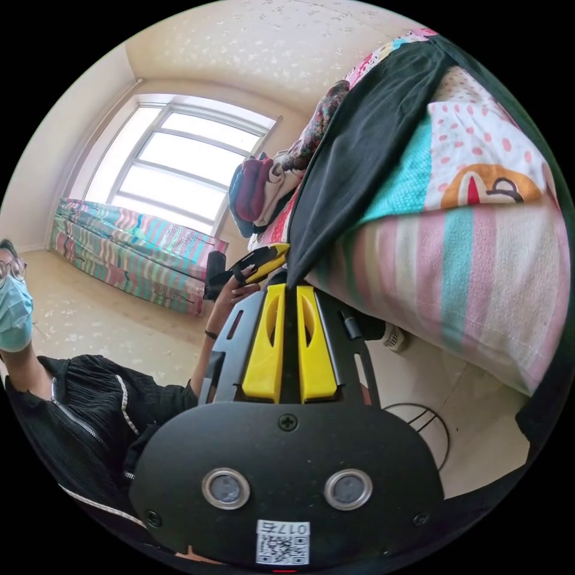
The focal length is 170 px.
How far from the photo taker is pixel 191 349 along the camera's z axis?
2.886ft

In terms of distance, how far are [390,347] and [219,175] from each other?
1786mm

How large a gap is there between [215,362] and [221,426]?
0.104 feet

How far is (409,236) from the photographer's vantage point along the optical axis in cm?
8.7

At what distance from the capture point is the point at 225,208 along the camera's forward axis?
1.214m

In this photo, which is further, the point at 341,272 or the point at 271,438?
the point at 341,272

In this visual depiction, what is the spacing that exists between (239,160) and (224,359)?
1.826m

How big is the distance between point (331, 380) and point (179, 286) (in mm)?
1182

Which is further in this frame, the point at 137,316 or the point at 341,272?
the point at 137,316

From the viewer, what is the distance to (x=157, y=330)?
863 millimetres

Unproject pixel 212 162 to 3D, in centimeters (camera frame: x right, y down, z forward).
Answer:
(-69.5, -121.5, 120.2)

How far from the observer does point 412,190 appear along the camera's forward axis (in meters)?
0.081

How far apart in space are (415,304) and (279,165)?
0.522m

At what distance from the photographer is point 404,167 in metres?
0.089

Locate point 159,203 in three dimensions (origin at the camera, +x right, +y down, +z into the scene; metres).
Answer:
(-1.158, -0.807, 1.127)

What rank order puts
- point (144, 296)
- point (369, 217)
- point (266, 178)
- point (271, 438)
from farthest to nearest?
point (144, 296) → point (266, 178) → point (369, 217) → point (271, 438)

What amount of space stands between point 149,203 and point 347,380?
6.068 feet

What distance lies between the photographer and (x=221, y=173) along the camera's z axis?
126.3 cm

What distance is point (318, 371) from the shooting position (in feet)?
0.214

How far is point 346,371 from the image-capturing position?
0.210 feet

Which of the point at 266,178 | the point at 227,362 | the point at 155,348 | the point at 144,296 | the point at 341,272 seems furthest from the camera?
the point at 144,296

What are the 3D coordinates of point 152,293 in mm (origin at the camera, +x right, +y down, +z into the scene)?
(-1092, 2, 1106)

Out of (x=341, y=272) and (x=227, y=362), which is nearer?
(x=227, y=362)
